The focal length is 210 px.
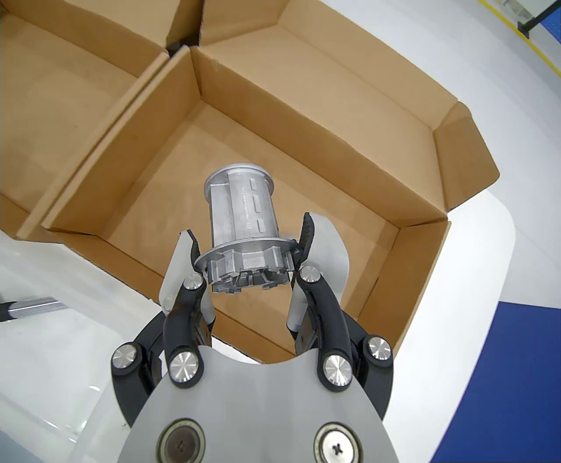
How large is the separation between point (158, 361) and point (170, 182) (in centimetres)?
20.3

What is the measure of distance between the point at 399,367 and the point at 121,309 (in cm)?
33.7

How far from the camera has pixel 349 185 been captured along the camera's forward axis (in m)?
0.266

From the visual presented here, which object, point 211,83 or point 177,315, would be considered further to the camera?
point 211,83

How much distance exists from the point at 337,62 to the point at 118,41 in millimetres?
300

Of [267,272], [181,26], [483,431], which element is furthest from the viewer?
[483,431]

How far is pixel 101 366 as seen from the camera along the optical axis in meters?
0.203

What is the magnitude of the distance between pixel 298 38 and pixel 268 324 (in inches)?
16.14

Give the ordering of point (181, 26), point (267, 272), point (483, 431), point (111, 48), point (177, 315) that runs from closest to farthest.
point (177, 315) → point (267, 272) → point (181, 26) → point (111, 48) → point (483, 431)

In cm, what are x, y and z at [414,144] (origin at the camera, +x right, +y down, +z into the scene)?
(19.4, -11.5, 29.4)

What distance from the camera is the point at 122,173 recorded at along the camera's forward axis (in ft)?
0.669

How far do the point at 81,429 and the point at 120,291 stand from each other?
146 millimetres

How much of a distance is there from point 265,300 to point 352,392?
190 mm

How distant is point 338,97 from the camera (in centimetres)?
26.7

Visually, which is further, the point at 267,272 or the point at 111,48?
the point at 111,48

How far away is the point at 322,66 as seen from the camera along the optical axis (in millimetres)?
298

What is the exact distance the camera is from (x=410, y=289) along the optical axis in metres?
0.222

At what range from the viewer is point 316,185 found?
0.273m

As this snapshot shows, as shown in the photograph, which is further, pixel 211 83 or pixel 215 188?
pixel 211 83

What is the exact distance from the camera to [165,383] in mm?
57

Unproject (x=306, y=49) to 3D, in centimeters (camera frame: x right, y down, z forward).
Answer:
(4.2, -26.4, 30.6)

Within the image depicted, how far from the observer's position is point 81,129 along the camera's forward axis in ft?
0.741

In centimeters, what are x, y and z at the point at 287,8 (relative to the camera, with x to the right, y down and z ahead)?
(1.3, -32.8, 30.0)
